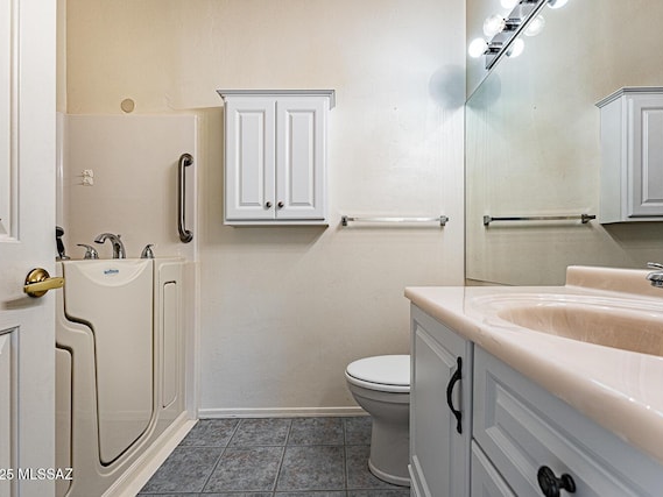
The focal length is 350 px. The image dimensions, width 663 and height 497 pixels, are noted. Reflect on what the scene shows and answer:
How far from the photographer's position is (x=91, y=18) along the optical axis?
6.88ft

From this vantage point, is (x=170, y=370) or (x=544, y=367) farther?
(x=170, y=370)

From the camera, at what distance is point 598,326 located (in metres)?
0.74

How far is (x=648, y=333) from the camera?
0.66 metres

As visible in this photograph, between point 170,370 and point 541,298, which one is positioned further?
point 170,370

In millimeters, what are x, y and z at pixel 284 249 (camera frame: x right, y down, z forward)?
(-269, 6, 2041)

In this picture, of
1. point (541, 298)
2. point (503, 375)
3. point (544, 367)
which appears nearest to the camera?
point (544, 367)

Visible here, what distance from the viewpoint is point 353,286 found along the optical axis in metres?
2.04

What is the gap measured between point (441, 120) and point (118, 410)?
2123mm

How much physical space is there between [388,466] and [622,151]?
55.3 inches

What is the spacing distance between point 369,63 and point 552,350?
6.64 feet

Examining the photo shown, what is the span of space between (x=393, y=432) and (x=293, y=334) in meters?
0.82

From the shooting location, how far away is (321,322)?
2.05 metres

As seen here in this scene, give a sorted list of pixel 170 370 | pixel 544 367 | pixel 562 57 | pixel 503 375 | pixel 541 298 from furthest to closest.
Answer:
1. pixel 170 370
2. pixel 562 57
3. pixel 541 298
4. pixel 503 375
5. pixel 544 367

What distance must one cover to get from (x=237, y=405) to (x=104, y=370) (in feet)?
3.03

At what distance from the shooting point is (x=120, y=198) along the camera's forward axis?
2.04 metres

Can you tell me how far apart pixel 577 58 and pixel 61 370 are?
1965 mm

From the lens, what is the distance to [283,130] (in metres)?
1.86

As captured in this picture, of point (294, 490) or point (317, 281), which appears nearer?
point (294, 490)

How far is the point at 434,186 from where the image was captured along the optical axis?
204 cm

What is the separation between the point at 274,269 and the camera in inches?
80.6

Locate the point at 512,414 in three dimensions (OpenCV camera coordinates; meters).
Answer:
(0.27, 0.25, 0.51)

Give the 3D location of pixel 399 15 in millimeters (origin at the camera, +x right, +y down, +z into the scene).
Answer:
(399, -1367, 2030)
